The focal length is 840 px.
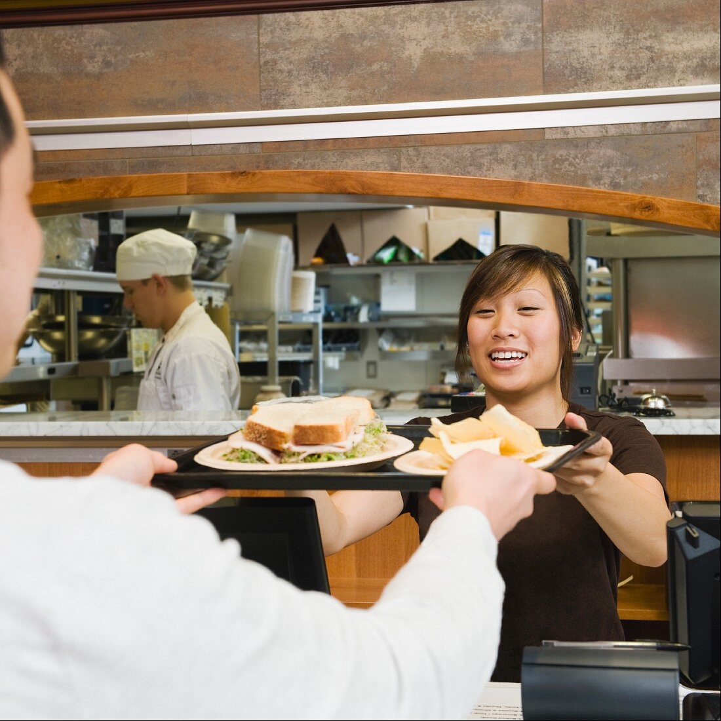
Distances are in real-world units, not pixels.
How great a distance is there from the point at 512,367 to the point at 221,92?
2100 millimetres

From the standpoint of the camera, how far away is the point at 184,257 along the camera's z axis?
406 centimetres

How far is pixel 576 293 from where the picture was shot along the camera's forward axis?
1878mm

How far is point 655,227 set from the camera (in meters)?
3.14

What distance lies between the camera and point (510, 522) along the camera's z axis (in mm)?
906

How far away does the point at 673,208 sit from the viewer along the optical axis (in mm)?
3047

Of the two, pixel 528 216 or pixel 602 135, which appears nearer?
pixel 602 135

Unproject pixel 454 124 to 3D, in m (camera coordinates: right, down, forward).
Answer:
(0.36, -0.89, 3.18)

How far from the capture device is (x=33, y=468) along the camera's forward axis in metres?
3.31

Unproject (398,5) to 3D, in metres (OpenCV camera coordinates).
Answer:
(0.14, -1.35, 3.19)

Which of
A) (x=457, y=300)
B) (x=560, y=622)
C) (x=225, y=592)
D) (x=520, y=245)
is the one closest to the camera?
(x=225, y=592)

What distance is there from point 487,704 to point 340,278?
22.8ft

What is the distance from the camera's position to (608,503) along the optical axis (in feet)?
4.75

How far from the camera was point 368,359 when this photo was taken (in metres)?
8.00

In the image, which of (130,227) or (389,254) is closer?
(389,254)

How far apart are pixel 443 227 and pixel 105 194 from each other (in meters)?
4.10

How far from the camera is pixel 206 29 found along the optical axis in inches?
130

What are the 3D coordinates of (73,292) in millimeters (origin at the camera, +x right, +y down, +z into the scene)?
(-1714, -405, 5027)

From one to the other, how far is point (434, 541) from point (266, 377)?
5.36m

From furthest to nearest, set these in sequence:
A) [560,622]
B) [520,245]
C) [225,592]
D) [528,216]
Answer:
1. [528,216]
2. [520,245]
3. [560,622]
4. [225,592]

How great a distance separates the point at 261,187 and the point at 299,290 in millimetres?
3583

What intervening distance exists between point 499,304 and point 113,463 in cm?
98

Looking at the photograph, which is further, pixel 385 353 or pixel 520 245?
pixel 385 353
